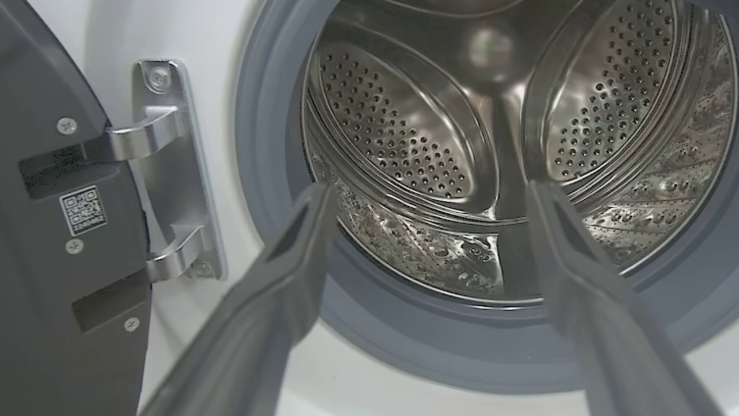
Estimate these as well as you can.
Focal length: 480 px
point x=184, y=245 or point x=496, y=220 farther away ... point x=496, y=220
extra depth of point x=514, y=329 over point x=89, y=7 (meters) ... 0.14
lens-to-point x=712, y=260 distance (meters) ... 0.30
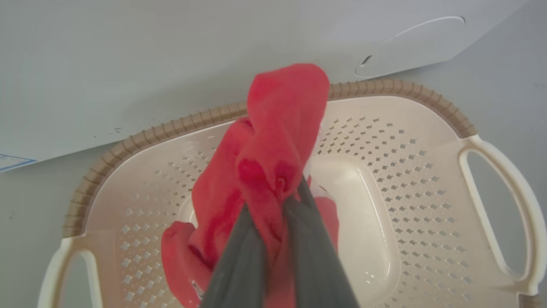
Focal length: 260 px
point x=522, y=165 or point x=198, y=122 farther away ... point x=522, y=165
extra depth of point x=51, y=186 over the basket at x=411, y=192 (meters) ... 0.06
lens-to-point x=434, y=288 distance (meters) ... 0.26
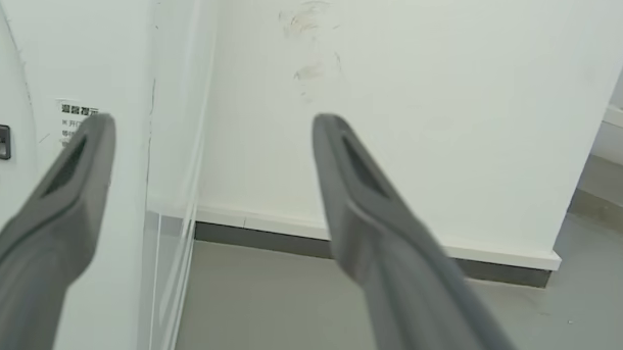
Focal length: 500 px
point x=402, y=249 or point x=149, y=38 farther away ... point x=149, y=38
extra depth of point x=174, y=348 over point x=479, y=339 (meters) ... 0.72
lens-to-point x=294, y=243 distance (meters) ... 1.05
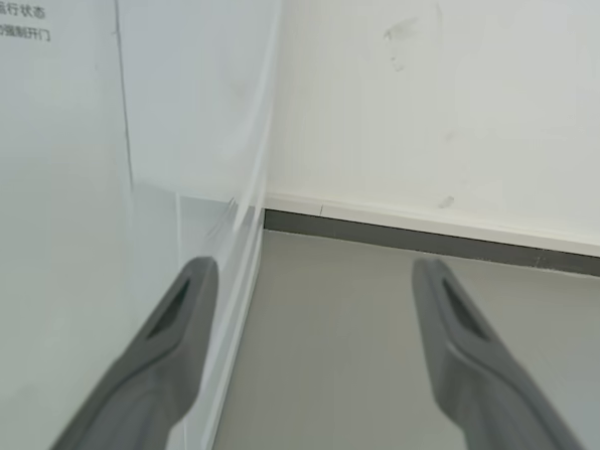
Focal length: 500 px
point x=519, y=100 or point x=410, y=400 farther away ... point x=519, y=100
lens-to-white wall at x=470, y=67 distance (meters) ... 0.75
